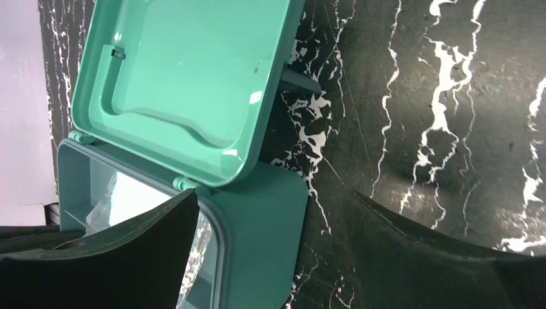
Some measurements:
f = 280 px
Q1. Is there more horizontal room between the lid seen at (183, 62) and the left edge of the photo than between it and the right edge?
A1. No

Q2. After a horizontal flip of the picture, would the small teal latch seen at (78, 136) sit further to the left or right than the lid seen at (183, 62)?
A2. Right

